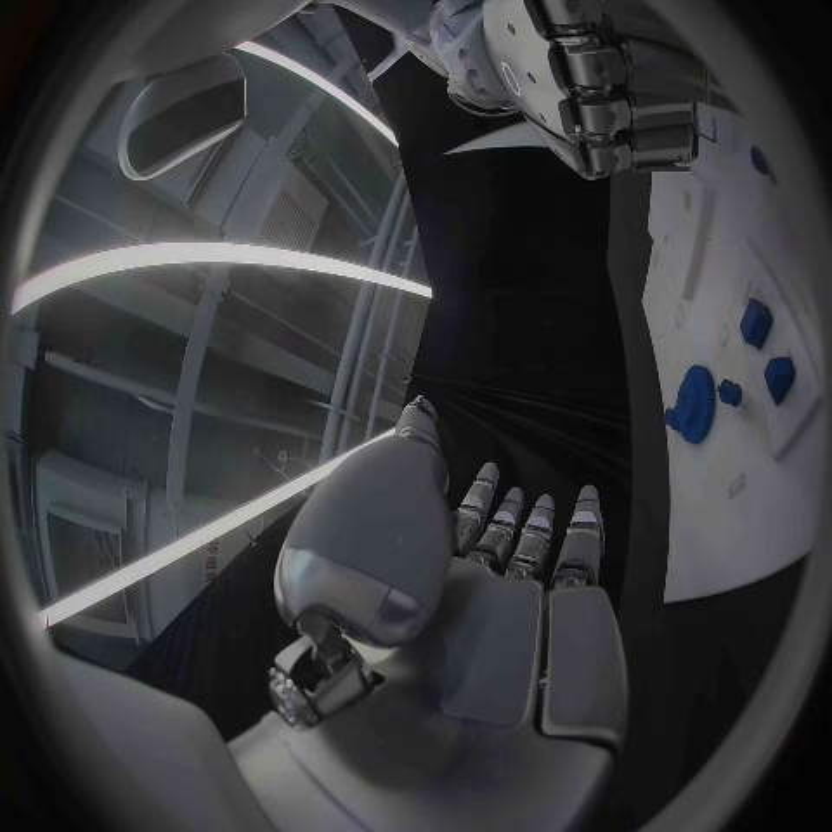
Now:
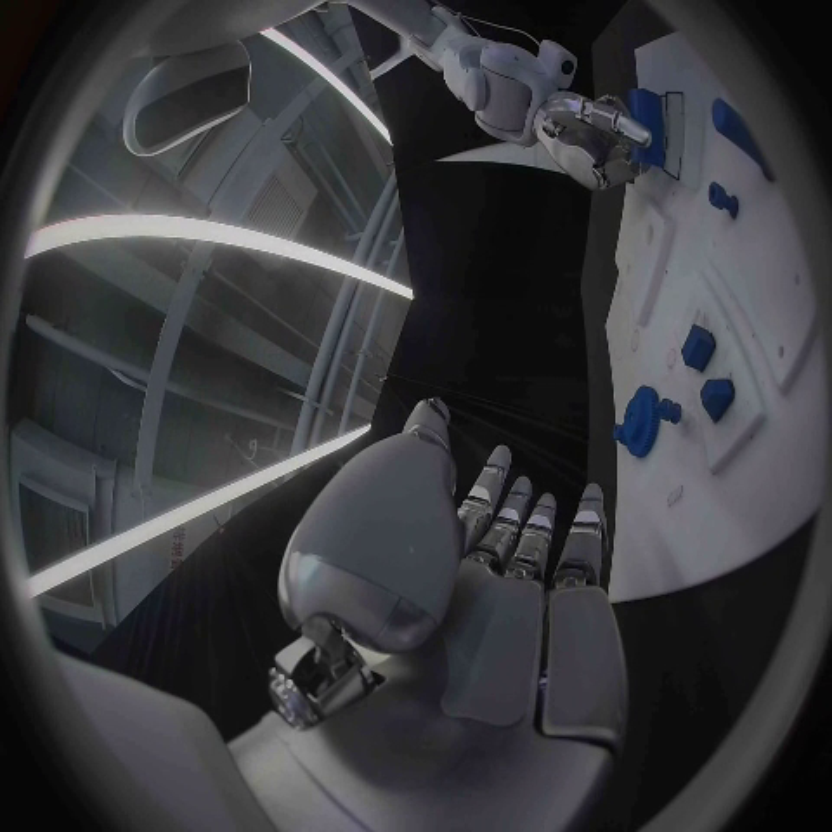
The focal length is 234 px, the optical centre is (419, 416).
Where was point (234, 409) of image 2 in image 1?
[261, 424]
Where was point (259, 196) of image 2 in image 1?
[270, 214]
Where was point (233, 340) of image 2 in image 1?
[255, 356]
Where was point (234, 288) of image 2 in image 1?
[253, 306]
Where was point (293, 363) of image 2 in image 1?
[317, 372]
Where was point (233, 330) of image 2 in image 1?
[255, 346]
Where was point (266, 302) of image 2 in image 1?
[285, 316]
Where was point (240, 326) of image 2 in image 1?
[261, 342]
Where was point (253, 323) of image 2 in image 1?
[275, 337]
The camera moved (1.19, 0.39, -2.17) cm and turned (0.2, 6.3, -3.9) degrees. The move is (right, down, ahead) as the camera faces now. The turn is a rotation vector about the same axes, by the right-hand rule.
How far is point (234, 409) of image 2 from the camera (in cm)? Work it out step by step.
In image 1: (261, 424)
Lens distortion: too large to triangulate
Estimated depth ≈ 196.3 cm
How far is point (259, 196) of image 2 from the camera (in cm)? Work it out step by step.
In image 1: (270, 214)
Lens distortion: too large to triangulate
Estimated depth ≈ 167.6 cm
